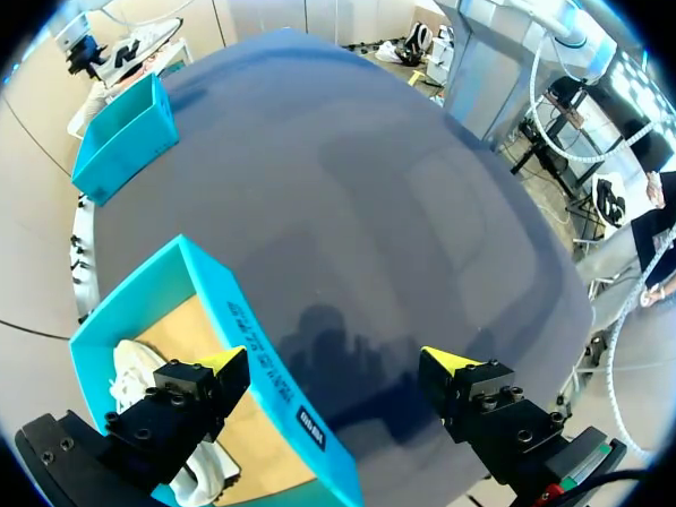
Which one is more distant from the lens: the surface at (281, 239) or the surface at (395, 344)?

surface at (281, 239)

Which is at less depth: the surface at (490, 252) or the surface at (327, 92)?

surface at (490, 252)

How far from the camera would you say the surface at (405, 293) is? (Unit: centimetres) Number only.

35.4

